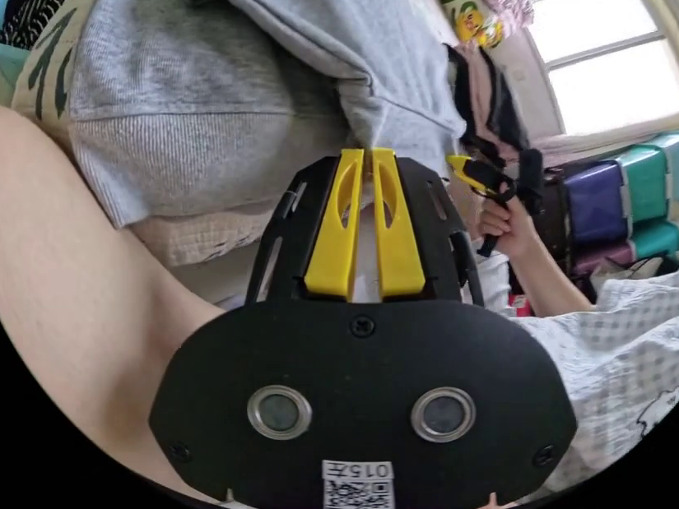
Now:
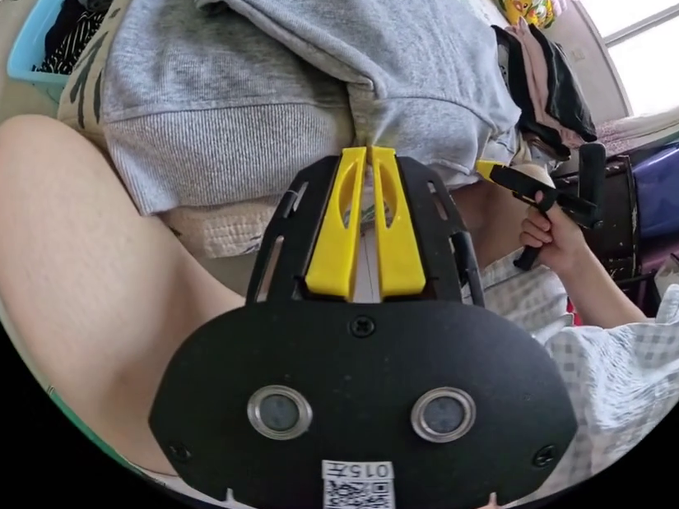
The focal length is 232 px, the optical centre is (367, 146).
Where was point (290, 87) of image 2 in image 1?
[272, 96]
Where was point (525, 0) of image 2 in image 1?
[476, 21]
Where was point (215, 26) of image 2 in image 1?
[197, 21]
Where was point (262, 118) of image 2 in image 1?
[242, 127]
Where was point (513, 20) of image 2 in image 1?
[463, 39]
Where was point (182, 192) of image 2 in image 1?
[155, 202]
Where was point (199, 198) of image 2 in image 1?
[174, 208]
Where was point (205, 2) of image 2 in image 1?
out of view
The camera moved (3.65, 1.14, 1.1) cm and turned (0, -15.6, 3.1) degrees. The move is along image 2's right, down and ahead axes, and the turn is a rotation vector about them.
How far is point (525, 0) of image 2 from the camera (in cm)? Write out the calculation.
Same point in image 1: (476, 21)
Lens distortion: too large to triangulate
Depth ≈ 117.5 cm
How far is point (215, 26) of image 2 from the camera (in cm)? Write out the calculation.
Same point in image 1: (197, 21)
Lens distortion: too large to triangulate
Depth ≈ 16.7 cm
